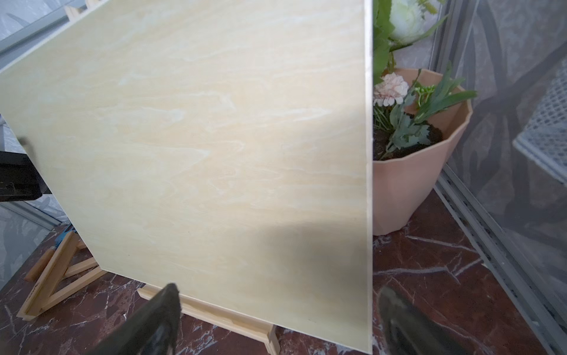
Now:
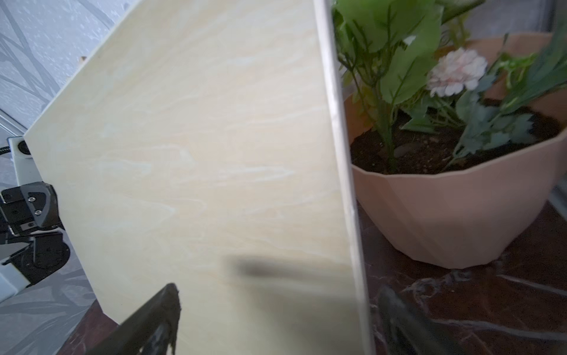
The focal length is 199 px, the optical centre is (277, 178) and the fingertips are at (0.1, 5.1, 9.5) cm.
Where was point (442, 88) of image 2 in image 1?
[381, 100]
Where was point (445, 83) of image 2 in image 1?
[383, 97]
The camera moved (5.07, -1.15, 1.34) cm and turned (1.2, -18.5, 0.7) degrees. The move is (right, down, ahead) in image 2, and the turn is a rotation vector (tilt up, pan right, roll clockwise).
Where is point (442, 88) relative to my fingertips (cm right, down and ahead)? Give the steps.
Match in image 1: (381, 100)
Lens distortion: small
With the camera's turn undone = (381, 100) rotated by (-1.2, 18.5, -0.7) degrees = (481, 82)
Disparity in x = 481 - 442 = 39 px
Pixels from centre = 481 - 277 = 204 px
Depth = (focal length * move right - pixels from centre * move ahead) / disparity = (199 * 5.07 - 204 * 1.34) / 39 = (1008.93 - 273.36) / 39 = 735.57 / 39 = 18.9 cm
Right of the camera ~ 15.8 cm
Down from the camera ~ -8.0 cm
From the fingertips = (right, down, depth) - fingertips = (15.8, -8.0, 18.9) - (0.1, 5.1, 9.5) = (15.7, -13.1, 9.4) cm
If I closed now, would that point be between the fingertips? no
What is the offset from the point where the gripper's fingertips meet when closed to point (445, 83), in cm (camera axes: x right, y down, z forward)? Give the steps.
Match in image 1: (383, 97)
Lens distortion: small
With the camera's turn undone = (383, 97) rotated by (-1.2, 18.5, -0.7) degrees = (484, 78)
Disparity in x = 484 - 445 = 39 px
Pixels from centre = 484 - 277 = 207 px
Depth = (focal length * move right - pixels from centre * move ahead) / disparity = (199 * 5.07 - 207 * 1.34) / 39 = (1008.93 - 277.38) / 39 = 731.55 / 39 = 18.8 cm
Right of the camera ~ 15.9 cm
Down from the camera ~ -8.4 cm
From the fingertips = (right, down, depth) - fingertips = (15.9, -8.4, 18.8) - (0.1, 5.1, 9.5) = (15.8, -13.5, 9.3) cm
If I closed now, would that point be between the fingertips? no
